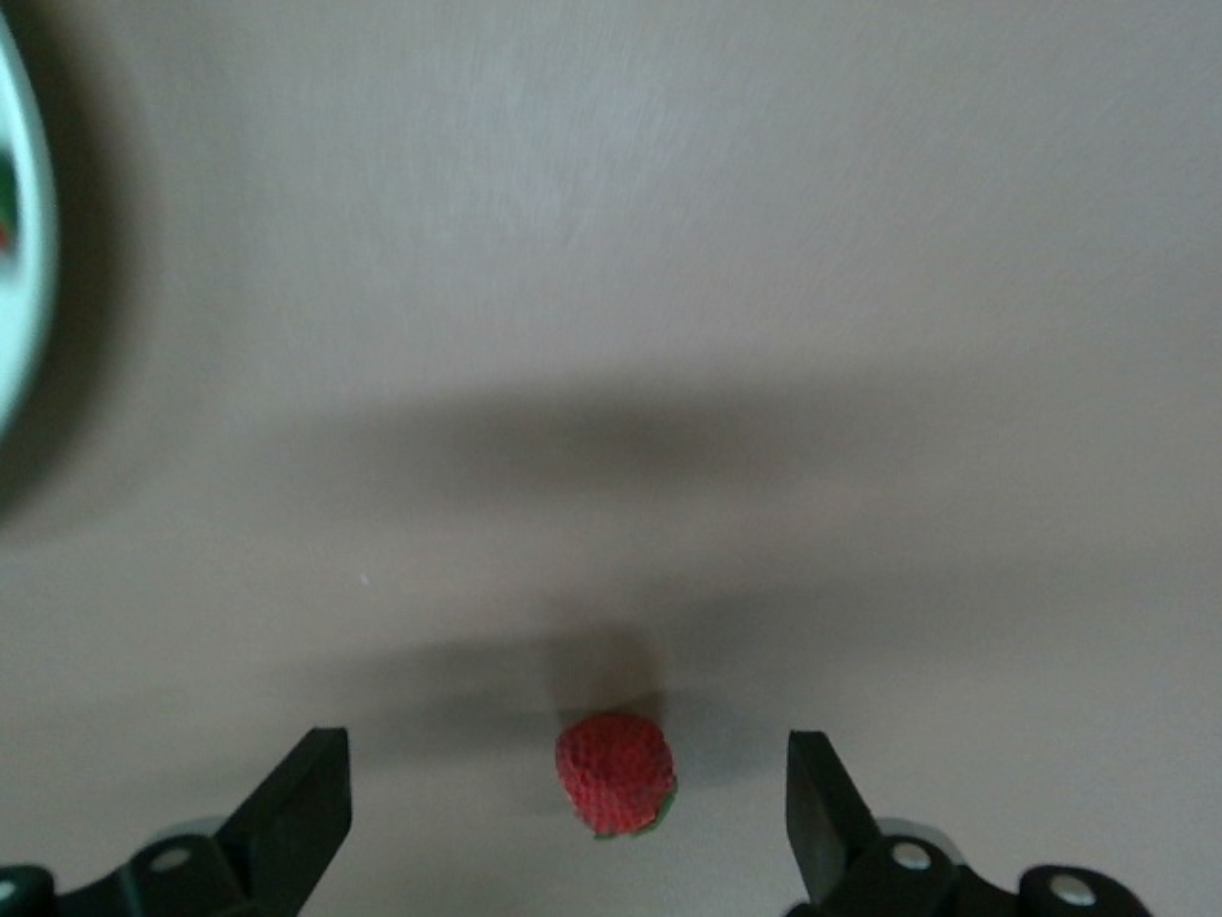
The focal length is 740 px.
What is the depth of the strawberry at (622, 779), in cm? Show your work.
Actual size: about 3.2 cm
Opposite edges: (592, 717), (647, 828)
Size in the image = sqrt((647 - 592)^2 + (828 - 717)^2) = 124 px
Distance = focal length * actual size / size in the image = 740 * 3.2 / 124 = 19.1 cm
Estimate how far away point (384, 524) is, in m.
0.197
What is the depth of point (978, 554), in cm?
20.3
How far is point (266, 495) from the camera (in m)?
0.195
